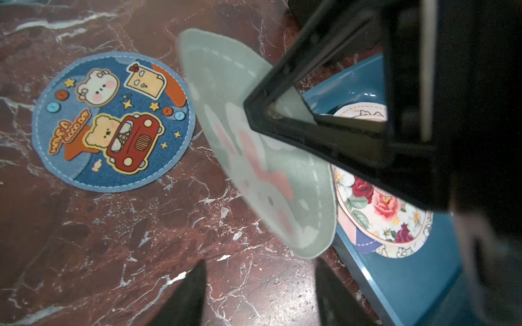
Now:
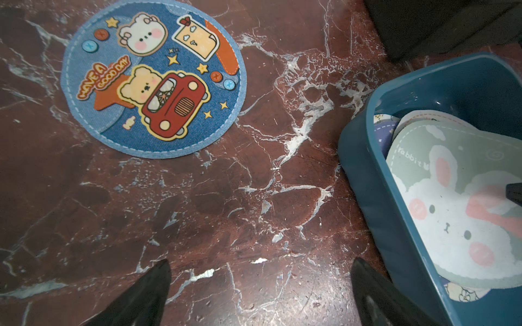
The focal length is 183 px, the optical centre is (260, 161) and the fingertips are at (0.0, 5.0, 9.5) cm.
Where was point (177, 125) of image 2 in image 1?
[139, 159]
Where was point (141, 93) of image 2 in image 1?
[104, 138]
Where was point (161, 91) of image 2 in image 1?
[120, 133]
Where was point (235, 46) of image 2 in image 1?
[181, 81]
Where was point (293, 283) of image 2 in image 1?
[255, 270]
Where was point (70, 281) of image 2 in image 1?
[66, 303]
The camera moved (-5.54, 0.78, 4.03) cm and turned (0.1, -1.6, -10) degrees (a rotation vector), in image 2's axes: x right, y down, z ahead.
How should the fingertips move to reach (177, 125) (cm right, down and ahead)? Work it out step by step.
In image 1: (139, 159)
Lens distortion: small
With the camera's turn undone = (139, 159) rotated by (-0.1, 1.6, 10) degrees = (148, 139)
Shift in x = 148 − 177 = -29 px
Pixels from centre = 148 − 260 = -112 px
Depth = (focal length × move right − pixels from centre × move ahead) / shift = (183 × (-5.54) − (-112) × 4.03) / (-29) = (-1013.82 − (-451.36)) / (-29) = -562.46 / (-29) = 19.4 cm
Right of the camera ≈ -8.7 cm
Down from the camera ≈ -3.6 cm
From the fingertips = (right, down, depth) − fingertips = (-8.7, -3.6, 19.4) − (0.0, 5.0, 9.5) = (-8.7, -8.6, 9.9) cm
Is that point where the fingertips would close? no
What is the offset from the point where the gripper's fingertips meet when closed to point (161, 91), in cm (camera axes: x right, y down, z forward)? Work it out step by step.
In image 1: (120, 133)
Lens distortion: small
With the camera's turn undone = (120, 133) rotated by (-0.1, 1.6, 10) degrees = (135, 111)
Shift in x = 135 − 161 = -26 px
Pixels from centre = 135 − 260 = -125 px
Depth = (focal length × move right − pixels from centre × move ahead) / shift = (183 × (-5.54) − (-125) × 4.03) / (-26) = (-1013.82 − (-503.75)) / (-26) = -510.07 / (-26) = 19.6 cm
Right of the camera ≈ -10.7 cm
Down from the camera ≈ -7.0 cm
From the fingertips = (right, down, depth) − fingertips = (-10.7, -7.0, 19.6) − (0.0, 5.0, 9.5) = (-10.7, -12.0, 10.1) cm
Is that point where the fingertips would close? no
